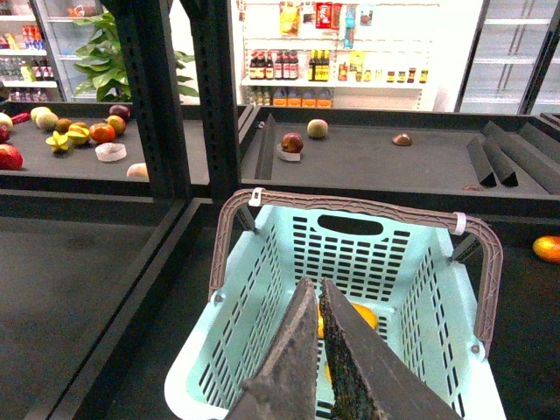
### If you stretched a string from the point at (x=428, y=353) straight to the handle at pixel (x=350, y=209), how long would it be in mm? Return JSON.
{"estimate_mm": 225}

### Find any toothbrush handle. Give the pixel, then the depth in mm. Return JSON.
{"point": null, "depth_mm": null}

